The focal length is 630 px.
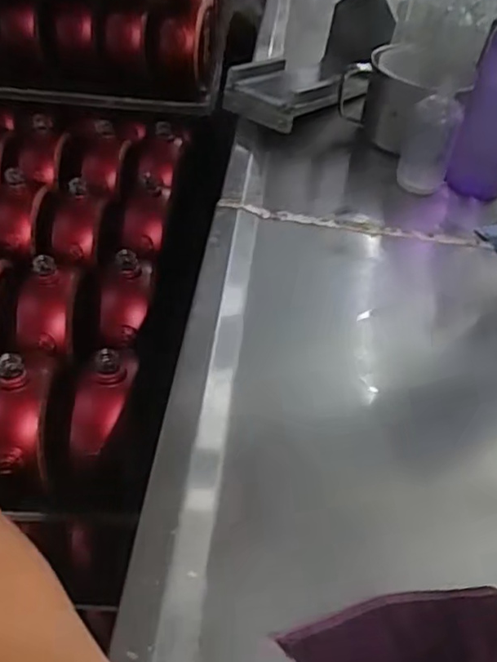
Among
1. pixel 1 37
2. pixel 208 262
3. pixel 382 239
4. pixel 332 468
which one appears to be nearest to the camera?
pixel 208 262

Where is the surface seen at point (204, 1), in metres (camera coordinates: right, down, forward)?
(-0.064, -0.480, 0.911)

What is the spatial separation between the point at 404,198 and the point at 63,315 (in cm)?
40.7

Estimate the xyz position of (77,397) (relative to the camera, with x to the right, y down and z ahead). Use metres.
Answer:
(-0.158, 0.062, 0.588)

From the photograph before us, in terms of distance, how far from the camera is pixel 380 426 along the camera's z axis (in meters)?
0.689

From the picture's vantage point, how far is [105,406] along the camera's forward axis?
0.584 meters

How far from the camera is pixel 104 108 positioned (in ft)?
3.272

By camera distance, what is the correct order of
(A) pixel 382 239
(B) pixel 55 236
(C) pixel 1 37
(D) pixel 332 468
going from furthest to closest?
1. (C) pixel 1 37
2. (B) pixel 55 236
3. (D) pixel 332 468
4. (A) pixel 382 239

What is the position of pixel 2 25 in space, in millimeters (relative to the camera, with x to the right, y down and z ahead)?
(-358, -446, 921)

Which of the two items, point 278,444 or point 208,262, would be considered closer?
point 208,262

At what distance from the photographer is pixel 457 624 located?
33.9cm

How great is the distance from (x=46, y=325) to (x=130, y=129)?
501mm

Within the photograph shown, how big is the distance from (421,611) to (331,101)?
643 mm

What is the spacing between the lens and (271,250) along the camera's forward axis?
25.09 inches

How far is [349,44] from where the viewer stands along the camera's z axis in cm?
90.5

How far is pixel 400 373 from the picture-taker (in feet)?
2.187

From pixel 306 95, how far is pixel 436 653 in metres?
0.636

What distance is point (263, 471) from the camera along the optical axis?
0.729 m

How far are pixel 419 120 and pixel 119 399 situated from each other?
442 mm

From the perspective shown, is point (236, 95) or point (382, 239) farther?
point (236, 95)

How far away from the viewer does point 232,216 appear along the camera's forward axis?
0.629 m

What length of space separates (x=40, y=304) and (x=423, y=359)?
0.417 metres
